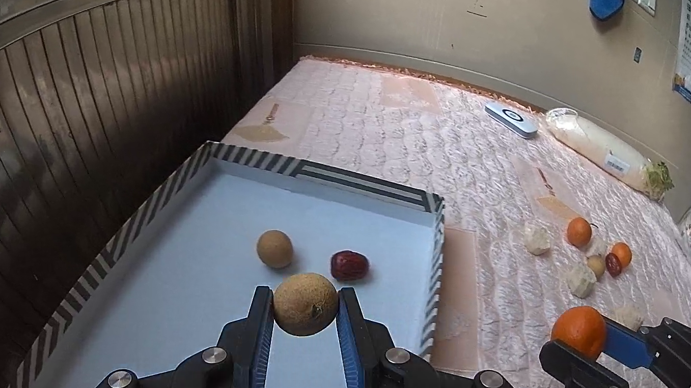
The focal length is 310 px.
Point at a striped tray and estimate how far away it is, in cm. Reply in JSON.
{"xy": [243, 192], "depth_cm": 28.9}
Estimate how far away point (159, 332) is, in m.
0.19
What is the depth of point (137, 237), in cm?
22.7
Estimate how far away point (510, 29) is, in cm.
54.7
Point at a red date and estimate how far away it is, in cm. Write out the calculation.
Pixel: (348, 266)
Edges: (330, 265), (368, 265)
Size in pixels = 368 − 330 = 38 px
Physical size ≈ 2.8 cm
Depth = focal length × physical size ÷ size in pixels = 310 × 2.8 ÷ 38 = 22.8 cm
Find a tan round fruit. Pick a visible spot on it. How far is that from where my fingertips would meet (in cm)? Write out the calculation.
Where the fingertips would meet: pixel (302, 305), depth ≈ 13.1 cm
Tan round fruit: pixel (305, 300), depth ≈ 10.7 cm
Ahead = object depth − fingertip depth = 10.7 − 13.1 = -2.4 cm
Right of the fingertips ≈ 0.1 cm
Down from the fingertips ≈ -0.8 cm
Total distance = √(ahead² + right² + down²) = √((-2.4)² + 0.1² + (-0.8)²) = 2.5 cm
